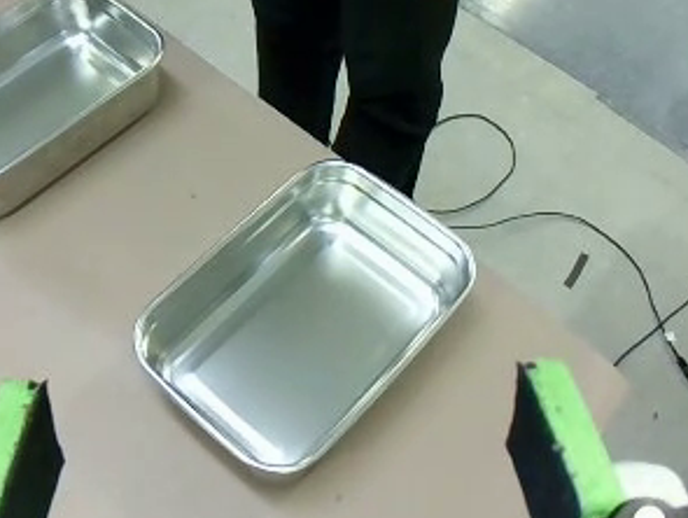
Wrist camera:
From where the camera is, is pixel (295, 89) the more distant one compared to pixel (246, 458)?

yes

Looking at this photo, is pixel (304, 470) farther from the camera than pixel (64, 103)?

no

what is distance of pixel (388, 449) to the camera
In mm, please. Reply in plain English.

Estimated at 491 mm.

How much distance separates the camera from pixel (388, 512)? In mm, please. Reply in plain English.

471 mm.

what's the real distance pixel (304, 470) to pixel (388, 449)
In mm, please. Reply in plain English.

Estimated: 64 mm.

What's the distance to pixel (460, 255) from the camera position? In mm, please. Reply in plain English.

Maybe 503 mm.

